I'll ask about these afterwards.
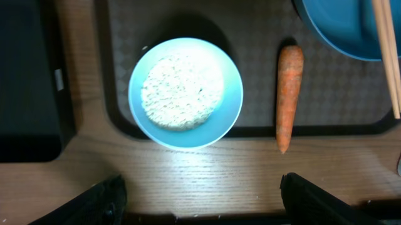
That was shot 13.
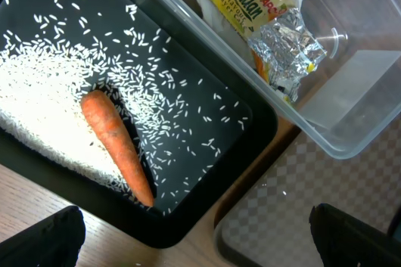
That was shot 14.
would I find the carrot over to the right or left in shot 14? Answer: left
